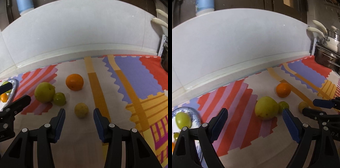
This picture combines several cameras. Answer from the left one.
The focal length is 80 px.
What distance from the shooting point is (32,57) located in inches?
10.21

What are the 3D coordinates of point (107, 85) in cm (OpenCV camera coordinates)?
(6.0, 0.4, 19.9)

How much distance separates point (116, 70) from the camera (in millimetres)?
238

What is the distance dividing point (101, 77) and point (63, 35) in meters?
0.186

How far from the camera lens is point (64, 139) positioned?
117 millimetres

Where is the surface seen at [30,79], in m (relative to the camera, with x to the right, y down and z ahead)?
(-0.203, -0.021, 0.255)

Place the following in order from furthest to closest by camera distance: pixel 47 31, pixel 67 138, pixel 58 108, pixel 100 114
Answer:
pixel 47 31 > pixel 58 108 > pixel 67 138 > pixel 100 114

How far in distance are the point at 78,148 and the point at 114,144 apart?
90 mm

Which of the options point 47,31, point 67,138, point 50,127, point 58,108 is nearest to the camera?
point 50,127

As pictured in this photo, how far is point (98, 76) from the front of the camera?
0.745ft

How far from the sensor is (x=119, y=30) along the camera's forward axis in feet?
0.729

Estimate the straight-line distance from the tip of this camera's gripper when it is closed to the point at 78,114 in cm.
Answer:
1.1

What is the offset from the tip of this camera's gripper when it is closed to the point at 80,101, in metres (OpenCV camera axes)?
(-0.001, -0.005, 0.047)

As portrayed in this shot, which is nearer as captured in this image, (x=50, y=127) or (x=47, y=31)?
(x=50, y=127)

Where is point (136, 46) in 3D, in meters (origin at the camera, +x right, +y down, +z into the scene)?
(0.234, -0.170, 0.265)

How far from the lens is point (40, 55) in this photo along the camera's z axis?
262 mm

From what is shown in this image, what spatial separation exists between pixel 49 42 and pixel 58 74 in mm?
121

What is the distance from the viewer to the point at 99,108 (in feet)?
0.518

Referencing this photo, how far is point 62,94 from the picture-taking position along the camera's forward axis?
164mm

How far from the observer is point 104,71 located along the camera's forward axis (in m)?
0.238

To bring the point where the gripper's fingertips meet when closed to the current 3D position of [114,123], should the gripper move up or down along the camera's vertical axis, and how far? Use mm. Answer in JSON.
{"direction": "down", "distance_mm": 30}

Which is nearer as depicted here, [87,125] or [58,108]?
[87,125]

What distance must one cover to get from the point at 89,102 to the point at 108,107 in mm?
42

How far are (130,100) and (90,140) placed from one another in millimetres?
124

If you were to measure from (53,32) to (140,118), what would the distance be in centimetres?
34.2

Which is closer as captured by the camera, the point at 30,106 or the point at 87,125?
the point at 87,125

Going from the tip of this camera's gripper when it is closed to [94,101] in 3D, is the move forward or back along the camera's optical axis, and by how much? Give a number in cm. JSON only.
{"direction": "forward", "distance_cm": 4.4}
